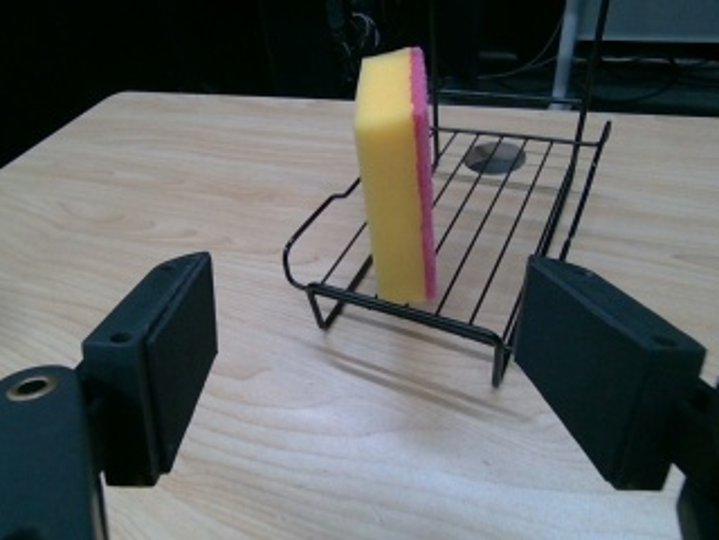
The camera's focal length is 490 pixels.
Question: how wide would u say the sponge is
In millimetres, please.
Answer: 28 mm

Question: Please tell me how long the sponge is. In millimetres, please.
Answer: 121 mm

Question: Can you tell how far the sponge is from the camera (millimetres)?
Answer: 194 mm

